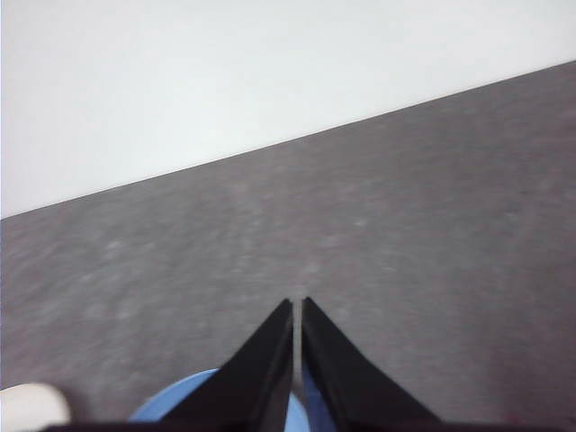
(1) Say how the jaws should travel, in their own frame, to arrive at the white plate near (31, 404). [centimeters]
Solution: 28.0 cm left; 27.1 cm down; 22.3 cm forward
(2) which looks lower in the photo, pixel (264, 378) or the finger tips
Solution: pixel (264, 378)
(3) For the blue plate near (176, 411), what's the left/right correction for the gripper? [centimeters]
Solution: 2.1 cm left
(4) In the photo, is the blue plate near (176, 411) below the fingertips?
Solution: yes
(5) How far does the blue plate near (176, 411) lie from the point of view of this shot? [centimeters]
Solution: approx. 7.0 cm
